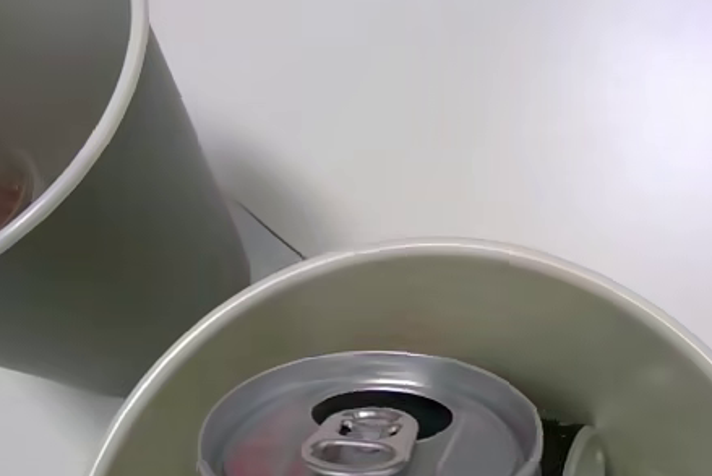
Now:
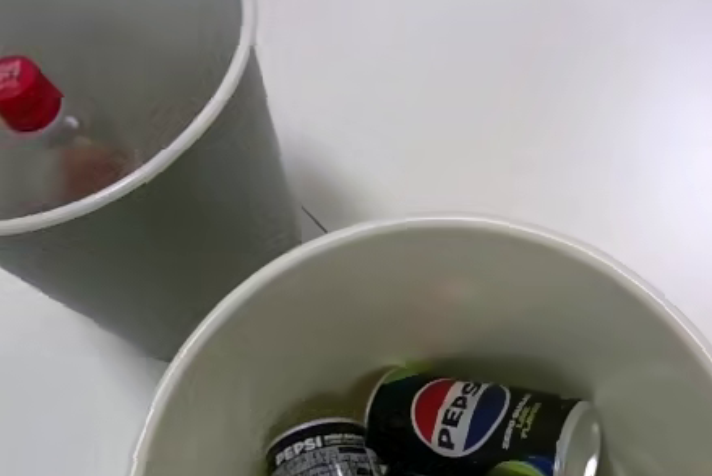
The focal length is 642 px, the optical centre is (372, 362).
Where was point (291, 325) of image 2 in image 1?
[237, 381]
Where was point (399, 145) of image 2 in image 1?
[340, 126]
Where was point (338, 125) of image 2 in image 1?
[269, 110]
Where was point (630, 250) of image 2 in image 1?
[602, 222]
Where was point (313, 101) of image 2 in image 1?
[239, 84]
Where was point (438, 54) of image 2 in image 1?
[372, 18]
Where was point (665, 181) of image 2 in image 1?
[632, 141]
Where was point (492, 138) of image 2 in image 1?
[440, 109]
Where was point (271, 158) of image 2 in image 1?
[194, 167]
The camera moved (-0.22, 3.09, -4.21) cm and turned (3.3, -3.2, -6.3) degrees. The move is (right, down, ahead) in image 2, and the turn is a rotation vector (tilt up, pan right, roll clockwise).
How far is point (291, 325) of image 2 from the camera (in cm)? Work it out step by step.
Match in image 1: (237, 381)
Lens distortion: small
Corrected for the turn = (237, 381) rotated by (-3.3, 3.2, 6.3) degrees = (270, 405)
Disparity in y = 405 - 325 = 80 px
Pixels from centre = 405 - 362 = 43 px
Depth = (focal length × move down - pixels from centre × move ahead) / disparity = (642 × 3.09 - 43 × (-4.21)) / 80 = (1983.78 - (-181.03)) / 80 = 2164.81 / 80 = 27.1 cm
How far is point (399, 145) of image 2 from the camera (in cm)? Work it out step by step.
Match in image 1: (340, 126)
Lens distortion: small
Corrected for the turn = (340, 126) rotated by (-3.3, 3.2, 6.3) degrees = (400, 167)
Disparity in y = 167 - 145 = 22 px
Pixels from centre = 167 - 362 = -195 px
Depth = (focal length × move down - pixels from centre × move ahead) / disparity = (642 × 3.09 - (-195) × (-4.21)) / 22 = (1983.78 - 820.95) / 22 = 1162.83 / 22 = 52.9 cm
